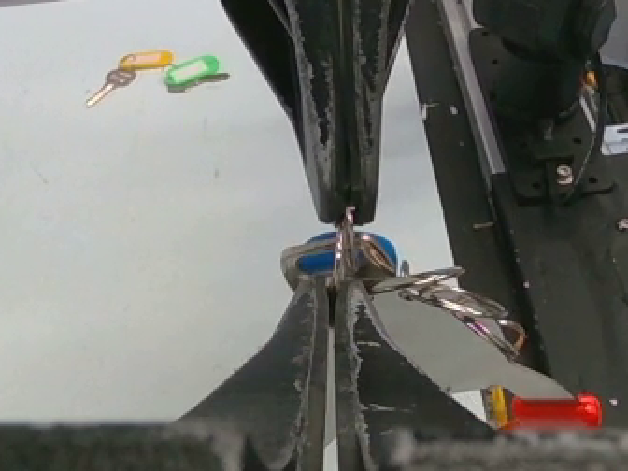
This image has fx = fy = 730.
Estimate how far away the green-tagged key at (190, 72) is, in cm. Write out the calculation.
Real size ~ 4.9 cm
Opposite edges: (165, 81), (218, 64)
Size in pixels = sqrt((218 - 165)**2 + (81 - 64)**2) = 56 px
Depth = focal length * real size / size in pixels = 730 * 4.9 / 56 = 63.9 cm
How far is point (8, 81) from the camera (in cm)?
65.6
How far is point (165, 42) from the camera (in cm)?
67.6
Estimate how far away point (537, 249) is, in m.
0.488
